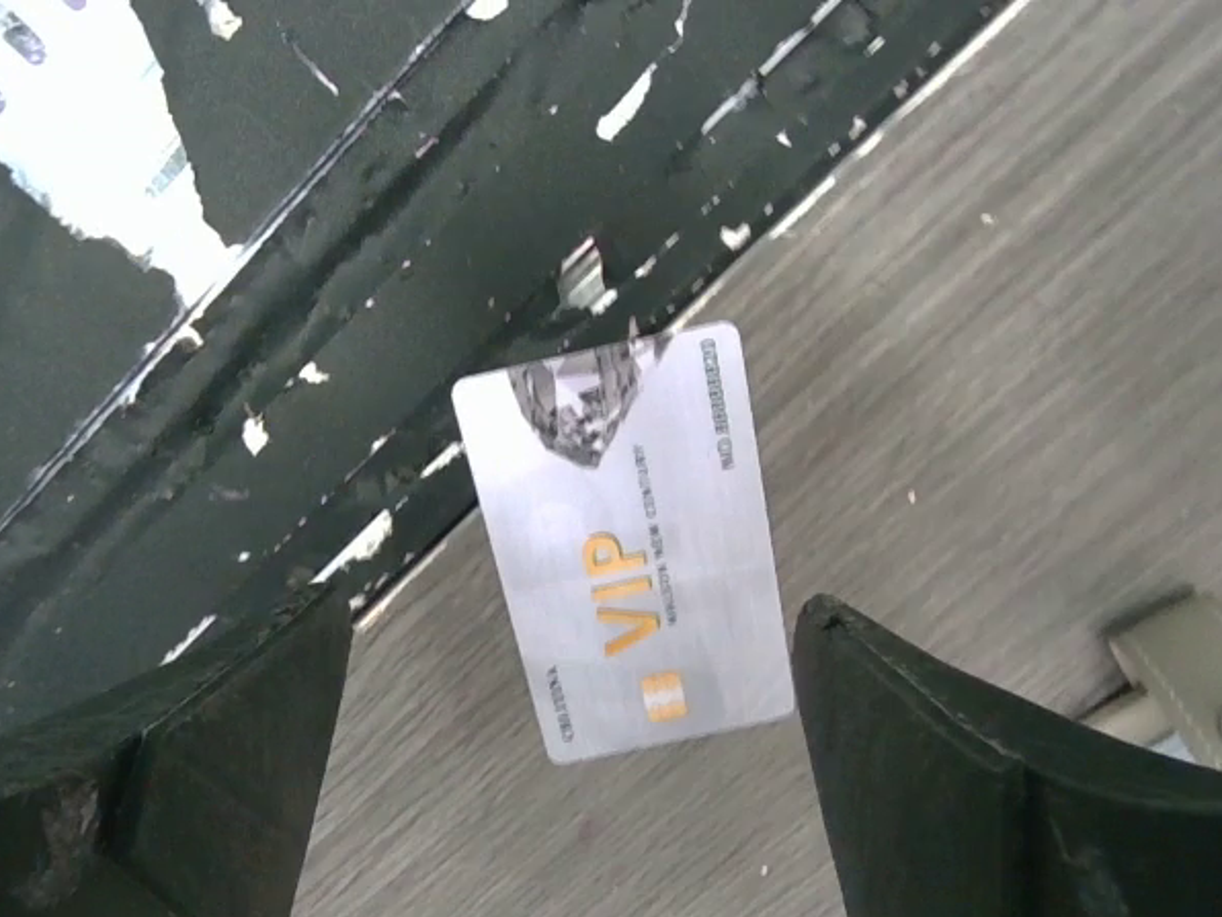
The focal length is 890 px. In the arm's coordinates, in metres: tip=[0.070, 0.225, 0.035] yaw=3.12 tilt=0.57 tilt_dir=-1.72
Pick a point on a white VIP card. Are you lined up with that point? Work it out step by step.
White VIP card: pixel (609, 440)
Where the gripper would land: (557, 553)
Offset right in the image: about 0.011 m
Offset up in the image: about 0.023 m
Image right, in the arm's axes = (cos(yaw), sin(yaw)) = (cos(3.12), sin(3.12)) = (-1.000, 0.022)
Image up, in the arm's axes = (-sin(yaw), cos(yaw)) = (-0.022, -1.000)
Move = offset right * image right + offset up * image up = 0.011 * (-1.000, 0.022) + 0.023 * (-0.022, -1.000) = (-0.012, -0.023) m
New position = tip + move = (0.070, 0.225) + (-0.012, -0.023) = (0.058, 0.202) m
Distance to move = sqrt((-0.012)^2 + (-0.023)^2) = 0.026 m
Lined up (within 0.02 m)? 0.026 >= 0.02, so no
